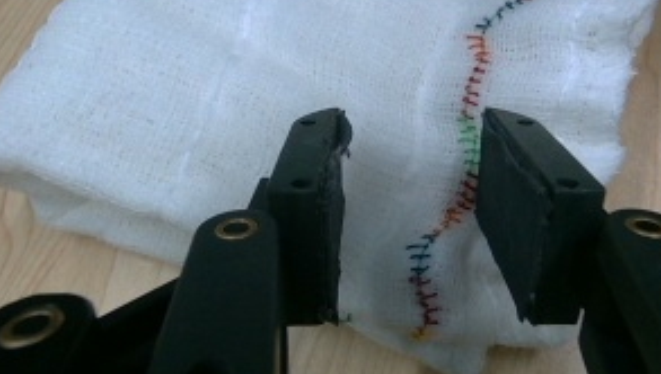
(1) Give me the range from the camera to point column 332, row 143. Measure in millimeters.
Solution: 82mm
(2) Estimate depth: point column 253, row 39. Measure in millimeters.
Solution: 109mm
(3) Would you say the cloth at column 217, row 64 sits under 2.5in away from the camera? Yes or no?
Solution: No
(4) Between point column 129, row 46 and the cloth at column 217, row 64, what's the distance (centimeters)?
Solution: 2.2cm
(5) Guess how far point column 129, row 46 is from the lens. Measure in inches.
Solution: 4.5in
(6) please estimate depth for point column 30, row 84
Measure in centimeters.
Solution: 11.5cm
